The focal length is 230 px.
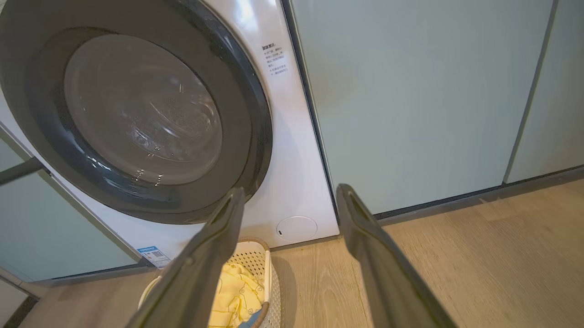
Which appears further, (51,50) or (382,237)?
(51,50)

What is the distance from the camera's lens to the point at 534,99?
41.8 cm

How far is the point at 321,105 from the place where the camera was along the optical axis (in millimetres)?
408

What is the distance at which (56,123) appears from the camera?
15.93 inches

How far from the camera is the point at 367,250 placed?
0.070 metres

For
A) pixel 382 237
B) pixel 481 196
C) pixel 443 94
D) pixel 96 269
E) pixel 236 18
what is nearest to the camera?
pixel 382 237

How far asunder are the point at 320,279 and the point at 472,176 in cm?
45.2

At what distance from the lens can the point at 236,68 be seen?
328mm

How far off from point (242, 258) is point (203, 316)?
56.0 cm

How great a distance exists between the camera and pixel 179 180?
1.652 feet

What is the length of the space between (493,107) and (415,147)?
161 mm

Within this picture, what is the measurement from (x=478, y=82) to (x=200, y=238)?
52.3 cm

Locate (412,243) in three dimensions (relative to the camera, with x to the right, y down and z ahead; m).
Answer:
(0.322, 0.214, 0.581)

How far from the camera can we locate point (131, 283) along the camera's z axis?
76.2cm

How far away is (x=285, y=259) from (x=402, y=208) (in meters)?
0.351

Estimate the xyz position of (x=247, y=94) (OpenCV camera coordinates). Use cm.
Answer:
(-6.7, -10.6, 35.0)

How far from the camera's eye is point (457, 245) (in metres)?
0.546

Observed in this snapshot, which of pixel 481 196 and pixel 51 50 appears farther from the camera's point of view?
pixel 481 196

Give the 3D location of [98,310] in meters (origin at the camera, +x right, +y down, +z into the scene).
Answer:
(-0.642, 0.494, 0.710)

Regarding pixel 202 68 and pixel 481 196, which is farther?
pixel 481 196

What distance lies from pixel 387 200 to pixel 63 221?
0.860 metres

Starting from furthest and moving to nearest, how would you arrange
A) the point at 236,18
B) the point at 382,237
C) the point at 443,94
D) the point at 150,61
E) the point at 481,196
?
the point at 481,196 → the point at 443,94 → the point at 150,61 → the point at 236,18 → the point at 382,237

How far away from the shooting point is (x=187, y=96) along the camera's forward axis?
0.402 meters
